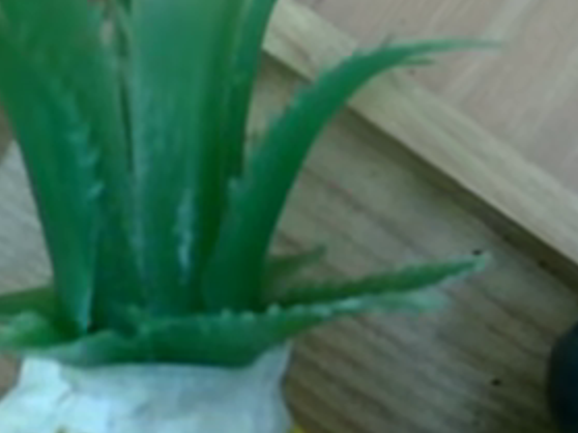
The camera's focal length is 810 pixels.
### Out of the spot at pixel 564,326 and the spot at pixel 282,125, which is closer in?
spot at pixel 282,125

### Range to the spot at pixel 388,324 (millimetres)?
133

### Find which of the spot at pixel 131,135 and the spot at pixel 384,413 lies farther from the camera.
spot at pixel 384,413

### depth from camera for the spot at pixel 353,268
[millimetres]
134

### What's the z-distance of the spot at pixel 539,117 from the camera (millimetres)?
144

